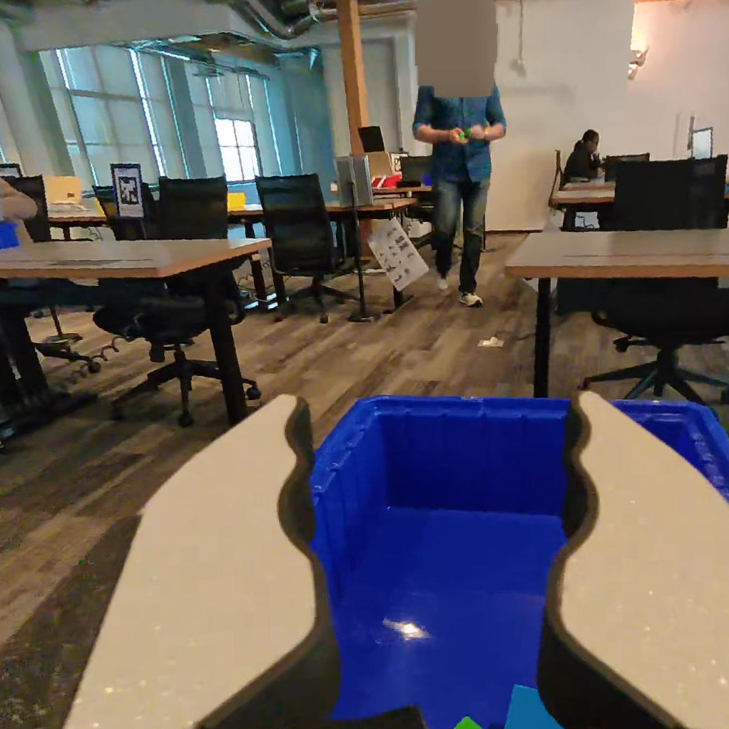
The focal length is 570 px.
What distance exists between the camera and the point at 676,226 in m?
2.419

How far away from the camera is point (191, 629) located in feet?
0.232

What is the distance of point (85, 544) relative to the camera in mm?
1895

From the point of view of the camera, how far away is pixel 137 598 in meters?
0.076

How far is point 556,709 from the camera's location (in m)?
0.067

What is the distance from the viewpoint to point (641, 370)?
240.0cm

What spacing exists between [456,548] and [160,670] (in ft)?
1.285

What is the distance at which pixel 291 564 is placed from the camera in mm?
79

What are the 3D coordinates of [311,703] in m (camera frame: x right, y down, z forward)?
(-0.007, 0.044, 0.069)

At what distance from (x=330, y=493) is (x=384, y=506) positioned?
0.407ft

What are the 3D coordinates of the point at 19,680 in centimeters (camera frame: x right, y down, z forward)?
(-3.9, 3.7, 6.7)

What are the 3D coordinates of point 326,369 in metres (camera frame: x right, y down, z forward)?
(-0.195, 0.059, 3.374)

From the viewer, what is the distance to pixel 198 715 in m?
0.060

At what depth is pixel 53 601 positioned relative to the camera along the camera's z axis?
0.078 m
